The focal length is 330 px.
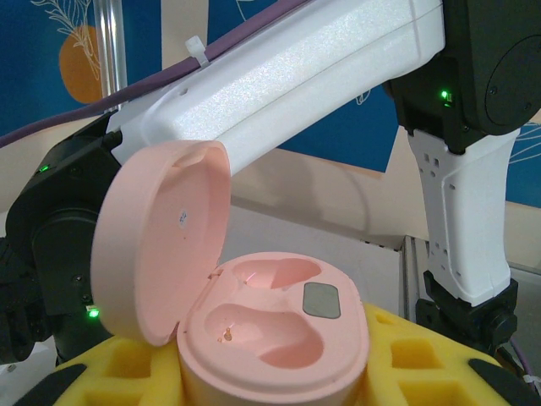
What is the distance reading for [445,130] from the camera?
22.6 centimetres

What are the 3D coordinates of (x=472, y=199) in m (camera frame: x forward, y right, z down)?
(0.262, 0.160, -0.003)

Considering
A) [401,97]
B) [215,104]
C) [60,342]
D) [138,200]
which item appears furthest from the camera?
[401,97]

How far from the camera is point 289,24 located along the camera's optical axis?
0.16 m

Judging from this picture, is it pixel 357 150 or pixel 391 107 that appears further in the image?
pixel 357 150

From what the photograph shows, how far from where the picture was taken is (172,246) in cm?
7.5

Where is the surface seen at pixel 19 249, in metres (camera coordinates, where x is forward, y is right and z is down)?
(0.151, -0.115, 0.022)

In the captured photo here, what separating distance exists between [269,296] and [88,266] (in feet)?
0.37

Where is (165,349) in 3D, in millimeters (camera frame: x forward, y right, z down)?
(67, -21, 30)

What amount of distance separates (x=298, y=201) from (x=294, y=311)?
0.70m

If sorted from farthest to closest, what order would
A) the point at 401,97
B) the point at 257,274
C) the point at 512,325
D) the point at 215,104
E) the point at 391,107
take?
the point at 391,107 → the point at 512,325 → the point at 401,97 → the point at 215,104 → the point at 257,274

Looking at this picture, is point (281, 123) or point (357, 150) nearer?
point (281, 123)

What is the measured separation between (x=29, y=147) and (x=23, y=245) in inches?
24.71

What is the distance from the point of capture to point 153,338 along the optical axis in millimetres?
60

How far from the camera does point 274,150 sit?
2.422ft

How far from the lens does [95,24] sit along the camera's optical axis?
0.72 meters

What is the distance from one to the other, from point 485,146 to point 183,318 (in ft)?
0.78

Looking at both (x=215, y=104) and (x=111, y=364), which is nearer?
(x=111, y=364)

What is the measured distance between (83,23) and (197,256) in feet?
2.65

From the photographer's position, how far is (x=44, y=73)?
2.096ft

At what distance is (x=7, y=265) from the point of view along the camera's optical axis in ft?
0.58

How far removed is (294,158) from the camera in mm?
731

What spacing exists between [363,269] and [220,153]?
545 mm
